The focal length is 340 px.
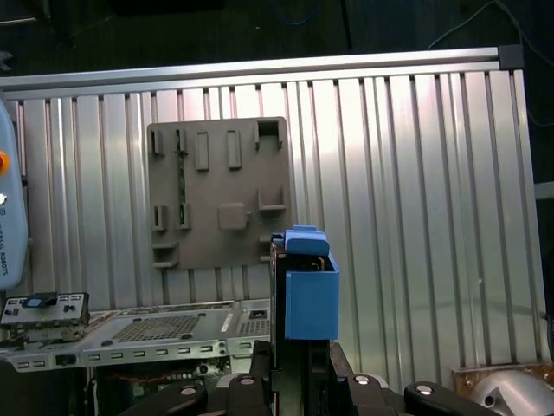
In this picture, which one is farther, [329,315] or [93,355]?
[93,355]

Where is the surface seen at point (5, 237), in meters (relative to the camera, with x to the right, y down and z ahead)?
(-0.369, 0.035, 0.459)

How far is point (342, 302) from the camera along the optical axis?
20.11 inches

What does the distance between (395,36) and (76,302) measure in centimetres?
143.3

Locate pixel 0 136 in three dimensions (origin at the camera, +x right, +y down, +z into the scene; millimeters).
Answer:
(-377, -103, 461)

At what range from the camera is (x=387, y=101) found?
1.718 feet

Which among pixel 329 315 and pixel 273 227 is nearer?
pixel 329 315

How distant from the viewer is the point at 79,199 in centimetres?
50.5

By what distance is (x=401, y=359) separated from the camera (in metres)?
0.51

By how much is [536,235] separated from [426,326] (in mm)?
223

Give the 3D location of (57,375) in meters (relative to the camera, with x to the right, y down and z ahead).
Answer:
(-0.299, 0.222, 0.460)

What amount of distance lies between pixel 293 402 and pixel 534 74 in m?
1.71

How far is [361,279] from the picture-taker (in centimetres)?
51.3

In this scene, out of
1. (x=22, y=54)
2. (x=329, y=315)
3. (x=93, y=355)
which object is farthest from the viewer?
(x=22, y=54)

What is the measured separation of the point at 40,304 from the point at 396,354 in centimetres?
47.1

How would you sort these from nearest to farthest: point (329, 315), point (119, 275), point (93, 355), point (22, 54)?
point (329, 315) → point (93, 355) → point (119, 275) → point (22, 54)

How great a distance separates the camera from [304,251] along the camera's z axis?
0.419ft

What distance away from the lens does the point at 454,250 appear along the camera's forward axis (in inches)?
20.40

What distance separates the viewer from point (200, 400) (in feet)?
0.33

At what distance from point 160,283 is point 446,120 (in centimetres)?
49.9

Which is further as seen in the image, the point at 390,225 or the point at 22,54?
the point at 22,54

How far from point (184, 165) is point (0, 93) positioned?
300 millimetres

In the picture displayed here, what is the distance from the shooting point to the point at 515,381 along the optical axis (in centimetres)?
48.1
